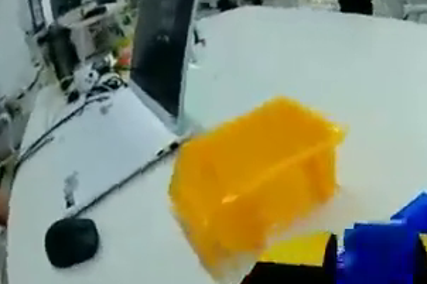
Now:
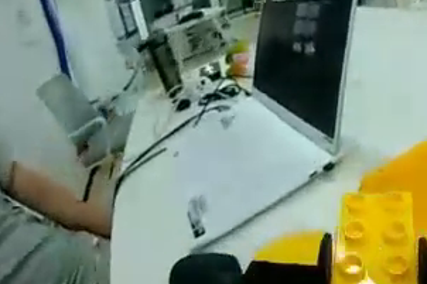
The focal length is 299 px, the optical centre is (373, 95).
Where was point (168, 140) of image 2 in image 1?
[56, 129]
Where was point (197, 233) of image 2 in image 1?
[68, 204]
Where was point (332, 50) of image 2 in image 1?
[180, 42]
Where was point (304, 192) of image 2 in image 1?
[155, 168]
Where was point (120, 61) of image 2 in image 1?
[27, 57]
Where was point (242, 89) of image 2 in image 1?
[122, 81]
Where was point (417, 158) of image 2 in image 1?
[228, 130]
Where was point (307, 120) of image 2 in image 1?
[164, 106]
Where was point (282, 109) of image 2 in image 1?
[146, 97]
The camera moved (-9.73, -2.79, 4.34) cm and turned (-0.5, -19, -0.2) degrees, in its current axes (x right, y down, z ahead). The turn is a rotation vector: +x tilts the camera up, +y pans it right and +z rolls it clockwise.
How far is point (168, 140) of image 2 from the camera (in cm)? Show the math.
Same point in image 1: (56, 129)
Lens distortion: too large to triangulate
Depth by eye: about 54.8 cm
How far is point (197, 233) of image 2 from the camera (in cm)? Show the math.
Same point in image 1: (68, 204)
Lens distortion: too large to triangulate
Depth by eye: about 30.0 cm
